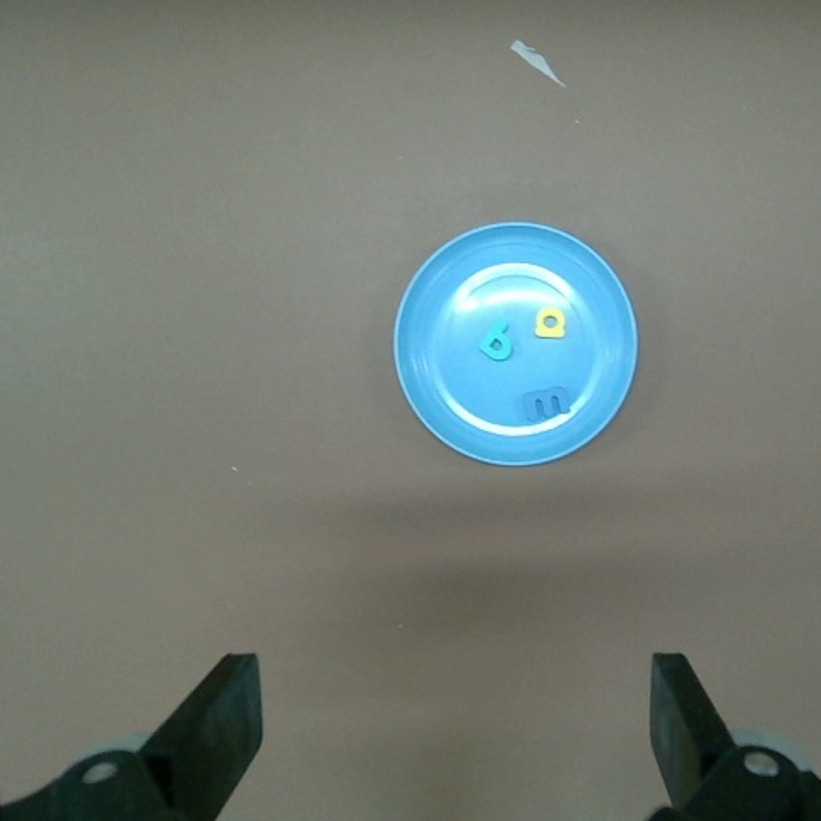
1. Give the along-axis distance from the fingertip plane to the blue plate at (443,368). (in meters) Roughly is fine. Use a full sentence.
Counting only the direction the gripper points, the blue plate at (443,368) is ahead of the jaw tips by 0.41 meters.
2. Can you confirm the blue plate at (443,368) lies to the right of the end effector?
No
